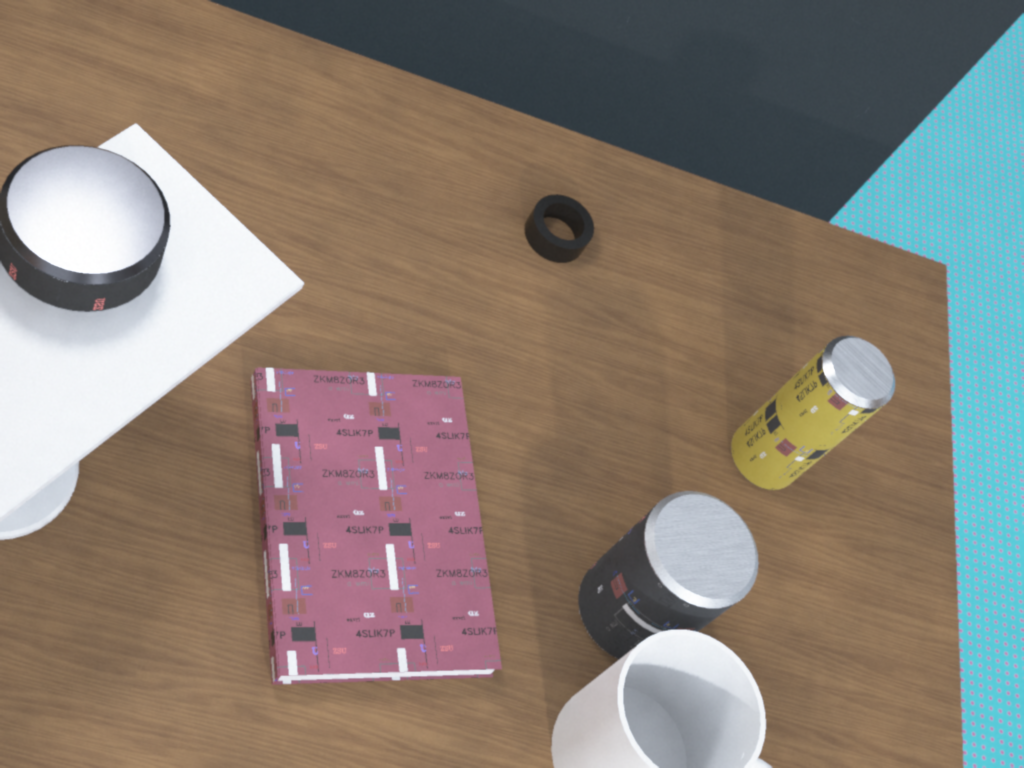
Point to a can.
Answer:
[82, 227]

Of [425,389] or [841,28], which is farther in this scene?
[841,28]

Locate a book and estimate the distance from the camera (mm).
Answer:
(370,528), 914 mm

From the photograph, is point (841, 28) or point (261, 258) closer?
point (261, 258)

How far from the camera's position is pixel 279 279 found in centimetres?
82.2

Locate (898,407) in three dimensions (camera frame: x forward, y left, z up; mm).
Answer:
(1137, -293, -18)

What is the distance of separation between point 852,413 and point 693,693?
205mm

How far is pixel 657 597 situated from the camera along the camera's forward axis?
874mm

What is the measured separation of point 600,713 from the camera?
0.844m

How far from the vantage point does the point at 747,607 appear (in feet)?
3.291

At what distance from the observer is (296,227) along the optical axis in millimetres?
1021

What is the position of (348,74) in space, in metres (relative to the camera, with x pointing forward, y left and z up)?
(1.102, 0.120, 0.227)

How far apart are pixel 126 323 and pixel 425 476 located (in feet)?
0.787

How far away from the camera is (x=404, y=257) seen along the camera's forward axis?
1.041 meters

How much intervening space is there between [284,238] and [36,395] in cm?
30.4

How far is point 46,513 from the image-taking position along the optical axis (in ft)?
2.810

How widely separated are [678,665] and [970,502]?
49.29 inches

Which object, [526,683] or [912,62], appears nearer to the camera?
[526,683]

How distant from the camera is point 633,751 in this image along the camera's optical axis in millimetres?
816
